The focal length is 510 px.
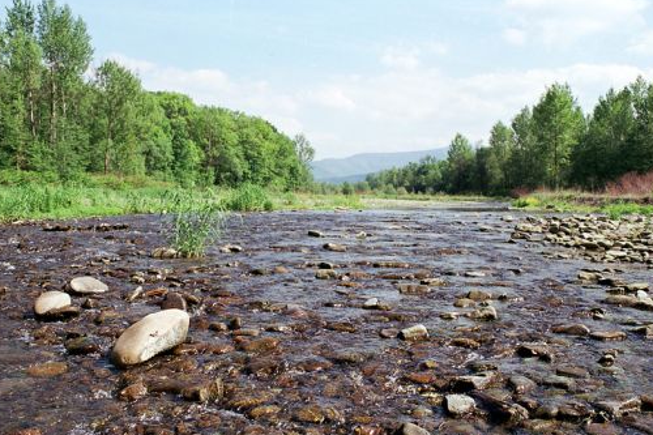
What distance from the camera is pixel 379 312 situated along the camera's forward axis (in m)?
6.89

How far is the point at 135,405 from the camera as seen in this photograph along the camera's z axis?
3914 millimetres

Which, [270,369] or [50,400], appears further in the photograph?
[270,369]

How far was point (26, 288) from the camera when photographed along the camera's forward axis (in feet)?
26.5

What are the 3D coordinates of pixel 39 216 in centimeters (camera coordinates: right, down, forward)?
(-1271, -5, 2221)

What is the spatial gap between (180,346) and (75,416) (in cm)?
156

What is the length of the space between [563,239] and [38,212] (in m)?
21.5

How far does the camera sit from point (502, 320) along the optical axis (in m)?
6.53

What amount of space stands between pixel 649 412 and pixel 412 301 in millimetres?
3869

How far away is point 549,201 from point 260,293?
41844 millimetres

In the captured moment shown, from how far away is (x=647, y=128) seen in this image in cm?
6213

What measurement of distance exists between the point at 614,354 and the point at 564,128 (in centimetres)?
6960

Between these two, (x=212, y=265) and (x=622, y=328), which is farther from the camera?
(x=212, y=265)

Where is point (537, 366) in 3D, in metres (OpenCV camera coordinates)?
(2.02, 1.43, 4.92)

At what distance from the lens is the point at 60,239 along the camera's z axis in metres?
14.8

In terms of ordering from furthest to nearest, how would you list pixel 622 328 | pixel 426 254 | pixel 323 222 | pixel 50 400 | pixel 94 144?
pixel 94 144
pixel 323 222
pixel 426 254
pixel 622 328
pixel 50 400

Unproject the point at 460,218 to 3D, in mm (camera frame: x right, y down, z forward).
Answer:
(7354, 91, 28438)

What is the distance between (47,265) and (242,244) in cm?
534

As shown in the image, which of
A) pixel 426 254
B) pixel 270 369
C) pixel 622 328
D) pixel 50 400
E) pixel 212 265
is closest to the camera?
pixel 50 400

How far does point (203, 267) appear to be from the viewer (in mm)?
10573

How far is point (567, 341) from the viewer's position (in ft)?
18.7

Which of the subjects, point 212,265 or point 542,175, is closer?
point 212,265

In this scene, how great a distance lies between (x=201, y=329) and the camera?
5.98 metres
